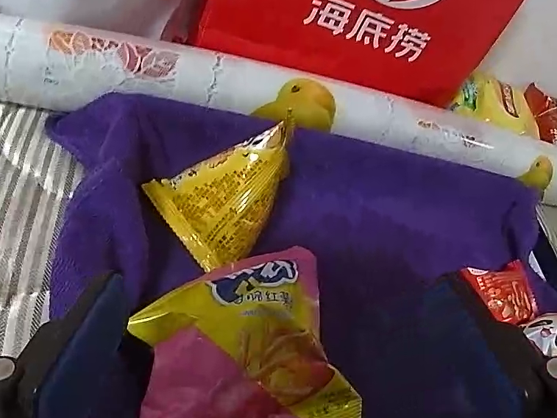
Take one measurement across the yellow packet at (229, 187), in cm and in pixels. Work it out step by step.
Real span ≈ 4.9 cm
Endpoints: (215, 155), (255, 244)
Span in the image = √((255 - 215)² + (244 - 155)²) = 98 px
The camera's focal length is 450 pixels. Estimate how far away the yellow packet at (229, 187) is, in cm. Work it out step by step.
Distance from the camera = focal length × real span / span in the image = 450 × 4.9 / 98 = 22.5 cm
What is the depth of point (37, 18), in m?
0.230
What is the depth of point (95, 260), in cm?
16.6
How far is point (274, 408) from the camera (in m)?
0.157
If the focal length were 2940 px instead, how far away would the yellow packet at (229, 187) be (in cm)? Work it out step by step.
Distance from the camera = focal length × real span / span in the image = 2940 × 4.9 / 98 = 147.0 cm
